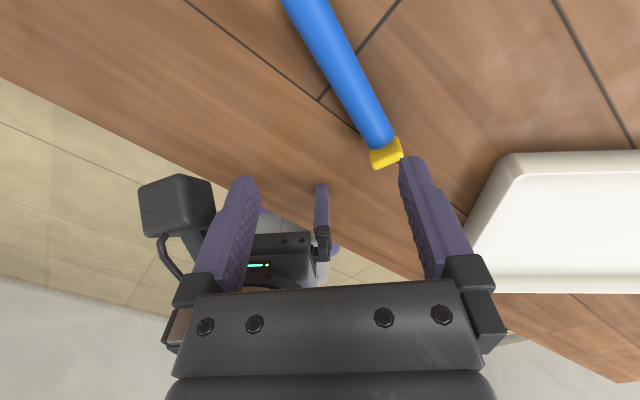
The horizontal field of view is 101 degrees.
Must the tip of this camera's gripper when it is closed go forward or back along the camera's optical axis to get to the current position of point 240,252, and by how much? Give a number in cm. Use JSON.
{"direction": "back", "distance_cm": 2.5}

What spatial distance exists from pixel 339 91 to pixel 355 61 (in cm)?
1.9

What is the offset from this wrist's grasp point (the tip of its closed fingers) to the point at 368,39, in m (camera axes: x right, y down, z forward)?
(0.027, -0.090, 0.036)

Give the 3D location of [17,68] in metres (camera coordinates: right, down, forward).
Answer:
(-0.212, -0.092, 0.186)

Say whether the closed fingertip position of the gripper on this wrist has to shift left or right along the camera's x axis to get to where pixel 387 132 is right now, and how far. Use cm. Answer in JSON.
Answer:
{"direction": "right", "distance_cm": 4.6}

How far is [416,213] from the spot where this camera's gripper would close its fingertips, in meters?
0.05

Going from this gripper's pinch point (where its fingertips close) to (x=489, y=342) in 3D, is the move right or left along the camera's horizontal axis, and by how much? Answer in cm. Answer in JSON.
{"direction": "right", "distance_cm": 4.1}

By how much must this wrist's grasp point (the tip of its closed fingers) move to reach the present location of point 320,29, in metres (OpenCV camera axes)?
(-0.003, -0.083, 0.014)

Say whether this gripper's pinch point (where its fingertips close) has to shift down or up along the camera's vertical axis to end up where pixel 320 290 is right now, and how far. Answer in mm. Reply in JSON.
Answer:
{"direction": "down", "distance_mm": 34}

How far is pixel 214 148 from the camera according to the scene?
0.23 meters

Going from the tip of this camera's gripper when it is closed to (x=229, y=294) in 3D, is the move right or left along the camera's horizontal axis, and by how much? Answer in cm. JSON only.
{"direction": "left", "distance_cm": 2.8}

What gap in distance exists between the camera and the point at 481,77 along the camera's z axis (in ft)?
0.59

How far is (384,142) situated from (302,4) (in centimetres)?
9.9

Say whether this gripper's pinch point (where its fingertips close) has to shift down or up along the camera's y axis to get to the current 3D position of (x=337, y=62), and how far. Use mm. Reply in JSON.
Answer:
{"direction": "up", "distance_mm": 71}

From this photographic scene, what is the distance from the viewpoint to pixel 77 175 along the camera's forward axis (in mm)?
1307

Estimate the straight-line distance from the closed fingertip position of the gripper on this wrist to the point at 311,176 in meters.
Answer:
0.12

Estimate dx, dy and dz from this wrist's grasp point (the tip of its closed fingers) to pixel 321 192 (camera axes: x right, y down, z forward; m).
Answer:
(-0.002, 0.003, 0.112)

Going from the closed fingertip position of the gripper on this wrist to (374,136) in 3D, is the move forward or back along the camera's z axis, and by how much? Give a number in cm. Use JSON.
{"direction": "forward", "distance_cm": 6.0}

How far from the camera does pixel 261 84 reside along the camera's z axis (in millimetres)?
188

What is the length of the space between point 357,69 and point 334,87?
0.69 inches
